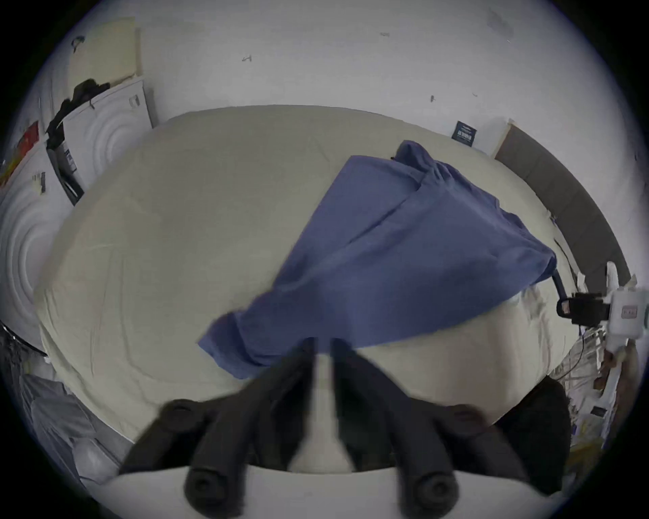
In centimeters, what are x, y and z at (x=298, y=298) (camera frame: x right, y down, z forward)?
(-2.5, 3.7, 18.3)

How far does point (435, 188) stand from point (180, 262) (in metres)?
0.445

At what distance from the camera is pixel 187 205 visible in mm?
245

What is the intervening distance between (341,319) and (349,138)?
468 mm

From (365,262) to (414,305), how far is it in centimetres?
7.5

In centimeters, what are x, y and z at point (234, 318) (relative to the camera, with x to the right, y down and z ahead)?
(-8.4, 5.4, 15.9)

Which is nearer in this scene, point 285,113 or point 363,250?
point 363,250

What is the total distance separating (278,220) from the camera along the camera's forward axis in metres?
0.245

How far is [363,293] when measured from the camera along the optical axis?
194 mm

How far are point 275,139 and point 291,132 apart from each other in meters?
0.065

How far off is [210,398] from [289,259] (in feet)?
0.549

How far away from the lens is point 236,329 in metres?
0.154

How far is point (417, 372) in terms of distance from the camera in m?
0.159

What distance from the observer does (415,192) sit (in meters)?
0.307

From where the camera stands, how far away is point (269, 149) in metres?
0.359

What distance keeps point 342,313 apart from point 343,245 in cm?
8.5

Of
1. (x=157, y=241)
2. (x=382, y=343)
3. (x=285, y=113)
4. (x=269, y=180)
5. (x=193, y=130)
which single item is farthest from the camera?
(x=285, y=113)

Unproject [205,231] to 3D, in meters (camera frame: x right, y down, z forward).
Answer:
(-0.159, -0.039, 0.222)

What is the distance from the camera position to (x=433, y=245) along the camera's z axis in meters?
0.246

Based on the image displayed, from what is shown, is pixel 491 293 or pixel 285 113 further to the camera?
pixel 285 113

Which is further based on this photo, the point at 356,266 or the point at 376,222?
the point at 376,222

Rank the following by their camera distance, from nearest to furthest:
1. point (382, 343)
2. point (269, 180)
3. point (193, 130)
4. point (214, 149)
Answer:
point (382, 343)
point (269, 180)
point (214, 149)
point (193, 130)

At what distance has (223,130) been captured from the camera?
1.412 feet
